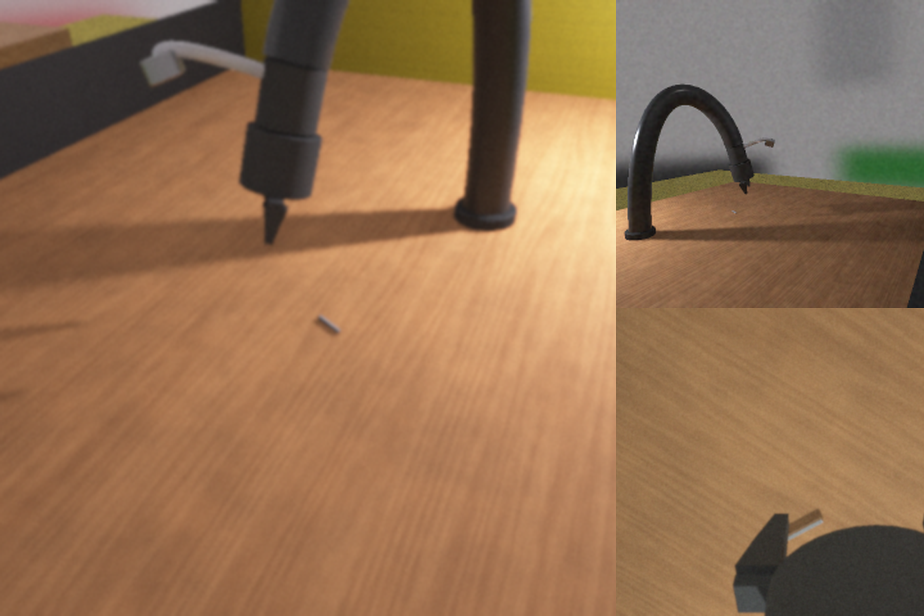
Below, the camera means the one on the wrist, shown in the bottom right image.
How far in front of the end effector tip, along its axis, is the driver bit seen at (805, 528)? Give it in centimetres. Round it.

The driver bit seen at (805, 528) is 9 cm ahead.

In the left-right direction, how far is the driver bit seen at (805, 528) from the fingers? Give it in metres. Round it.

From here, 0.03 m to the left.

